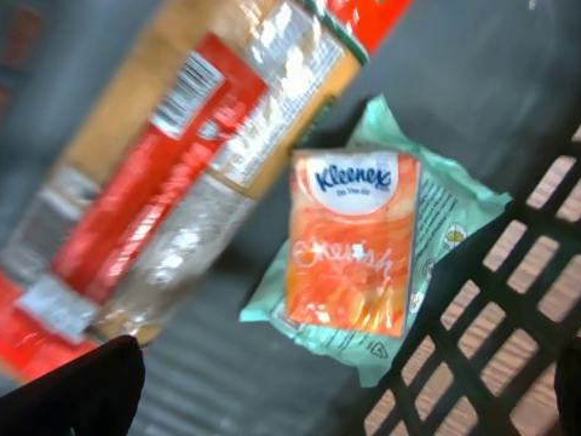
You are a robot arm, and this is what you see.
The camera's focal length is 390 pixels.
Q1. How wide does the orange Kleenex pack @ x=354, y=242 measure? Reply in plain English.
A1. My estimate is 5.1 cm.

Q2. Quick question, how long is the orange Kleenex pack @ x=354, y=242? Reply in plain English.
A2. I'd put the orange Kleenex pack @ x=354, y=242 at 7.4 cm.

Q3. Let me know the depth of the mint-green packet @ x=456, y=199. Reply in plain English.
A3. About 18.3 cm.

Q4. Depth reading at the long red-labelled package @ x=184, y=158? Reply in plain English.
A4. The depth is 15.8 cm.

